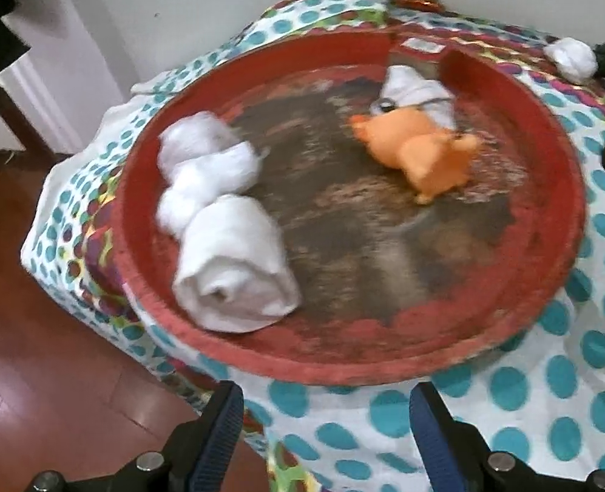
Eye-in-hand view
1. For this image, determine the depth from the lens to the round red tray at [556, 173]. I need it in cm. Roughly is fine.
Estimated at 21 centimeters.
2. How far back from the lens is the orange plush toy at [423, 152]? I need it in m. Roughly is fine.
Depth: 0.20 meters.
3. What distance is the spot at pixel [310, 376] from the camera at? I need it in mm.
The spot at pixel [310, 376] sits about 147 millimeters away.
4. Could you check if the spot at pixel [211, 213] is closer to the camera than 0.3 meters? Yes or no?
Yes.
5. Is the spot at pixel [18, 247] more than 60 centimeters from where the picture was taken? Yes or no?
Yes.
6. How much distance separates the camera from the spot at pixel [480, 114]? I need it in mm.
That's 277 millimeters.
